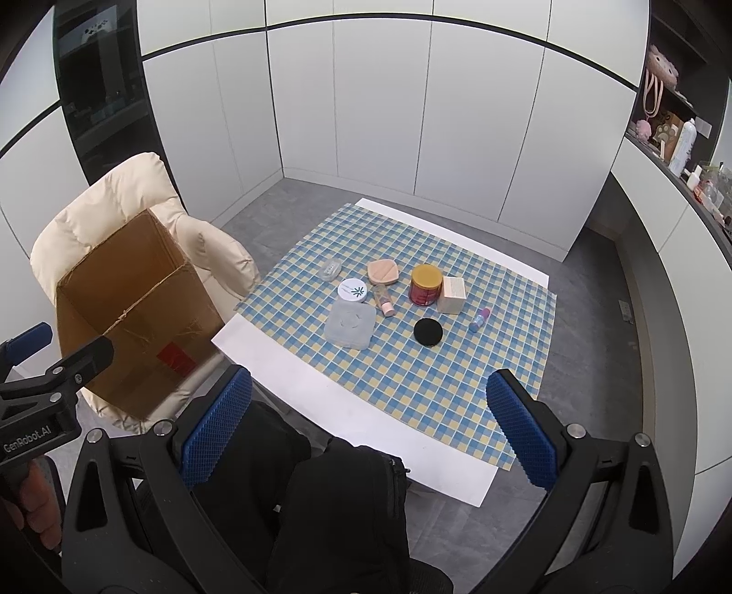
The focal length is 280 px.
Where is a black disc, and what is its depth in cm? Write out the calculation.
Location: (428, 331)
Edge pixels: (414, 325), (442, 339)
Span in pixels = √((442 − 414)² + (339 − 325)²) = 31 px
Real span ≈ 5.5 cm
Depth = focal length × real span / span in pixels = 280 × 5.5 / 31 = 49.7 cm
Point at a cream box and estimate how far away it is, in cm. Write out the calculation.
Location: (452, 295)
Edge pixels: (447, 314), (457, 277)
Span in pixels = √((457 − 447)² + (314 − 277)²) = 38 px
Real span ≈ 7.1 cm
Depth = focal length × real span / span in pixels = 280 × 7.1 / 38 = 52.3 cm
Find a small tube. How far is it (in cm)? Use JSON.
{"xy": [383, 304], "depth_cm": 51.1}
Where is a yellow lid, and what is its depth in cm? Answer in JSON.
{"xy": [426, 286], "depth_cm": 48.8}
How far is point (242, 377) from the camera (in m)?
0.098
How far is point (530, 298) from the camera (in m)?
0.547
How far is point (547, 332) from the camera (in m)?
0.492
